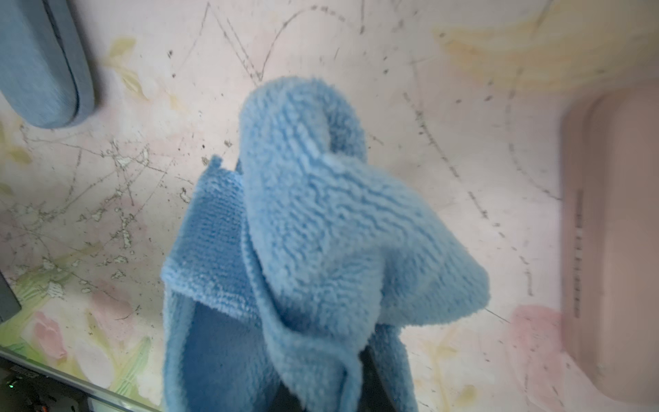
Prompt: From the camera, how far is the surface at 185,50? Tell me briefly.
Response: 16.6 centimeters or so.

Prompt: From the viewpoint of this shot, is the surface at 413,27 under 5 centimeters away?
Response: No

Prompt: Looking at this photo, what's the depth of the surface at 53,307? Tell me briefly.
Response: Somewhere near 27.7 centimeters.

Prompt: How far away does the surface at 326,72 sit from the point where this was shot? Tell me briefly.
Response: Approximately 15.0 centimeters.

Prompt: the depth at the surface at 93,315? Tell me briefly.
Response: 26.5 centimeters.

